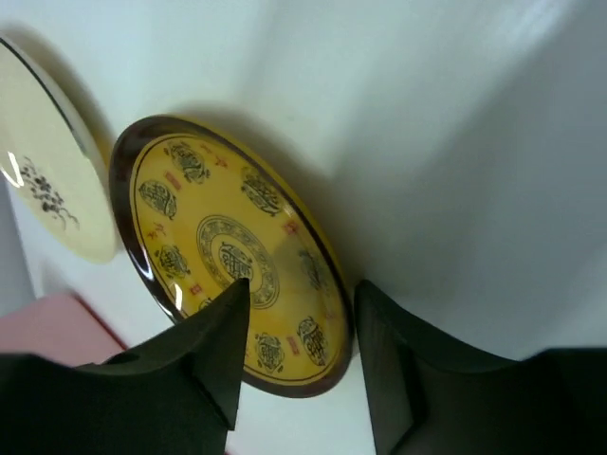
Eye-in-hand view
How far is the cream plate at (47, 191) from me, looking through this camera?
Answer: 10.7in
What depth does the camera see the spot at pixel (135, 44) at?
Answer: 6.1in
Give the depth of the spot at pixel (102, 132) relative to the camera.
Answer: 8.0in
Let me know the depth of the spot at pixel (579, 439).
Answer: 1.3in
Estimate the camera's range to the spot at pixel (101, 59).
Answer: 6.8in
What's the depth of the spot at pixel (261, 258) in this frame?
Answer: 6.6in
